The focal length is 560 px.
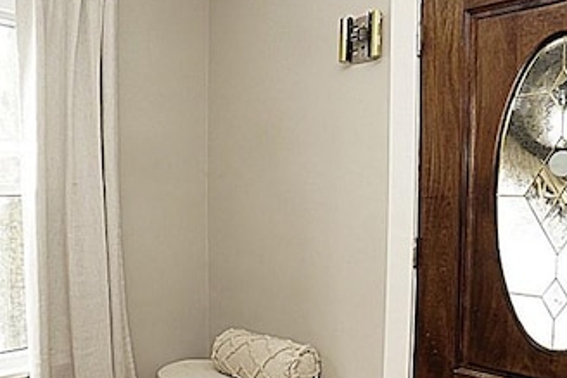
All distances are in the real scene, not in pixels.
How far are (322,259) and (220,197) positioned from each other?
75 cm

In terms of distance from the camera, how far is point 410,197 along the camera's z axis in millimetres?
2130

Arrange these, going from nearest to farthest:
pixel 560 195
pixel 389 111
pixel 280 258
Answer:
1. pixel 560 195
2. pixel 389 111
3. pixel 280 258

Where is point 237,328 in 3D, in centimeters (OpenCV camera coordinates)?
(-23, 72, 281)

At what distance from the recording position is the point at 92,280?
2.36 metres

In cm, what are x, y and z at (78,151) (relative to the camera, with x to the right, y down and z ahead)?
(-86, -15, 236)

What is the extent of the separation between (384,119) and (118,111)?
123 cm

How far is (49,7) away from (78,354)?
1417 millimetres

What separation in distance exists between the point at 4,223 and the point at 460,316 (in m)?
1.86

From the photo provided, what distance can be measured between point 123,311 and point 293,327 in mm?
774

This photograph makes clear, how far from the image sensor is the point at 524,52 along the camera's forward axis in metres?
1.89

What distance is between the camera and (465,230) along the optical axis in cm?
200

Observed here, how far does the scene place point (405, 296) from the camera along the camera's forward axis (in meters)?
2.13

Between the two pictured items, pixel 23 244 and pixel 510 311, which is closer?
pixel 510 311

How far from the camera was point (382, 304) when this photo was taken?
2.21 metres

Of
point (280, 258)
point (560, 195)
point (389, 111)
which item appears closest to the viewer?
point (560, 195)

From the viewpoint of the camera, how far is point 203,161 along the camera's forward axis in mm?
2990

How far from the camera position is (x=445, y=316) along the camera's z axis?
80.1 inches

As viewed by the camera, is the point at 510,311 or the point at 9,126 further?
the point at 9,126

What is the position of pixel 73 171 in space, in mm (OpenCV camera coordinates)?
(-872, -67, 2333)

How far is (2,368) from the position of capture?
2242mm

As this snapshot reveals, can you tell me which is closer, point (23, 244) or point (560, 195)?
point (560, 195)

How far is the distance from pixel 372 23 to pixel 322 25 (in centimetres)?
29
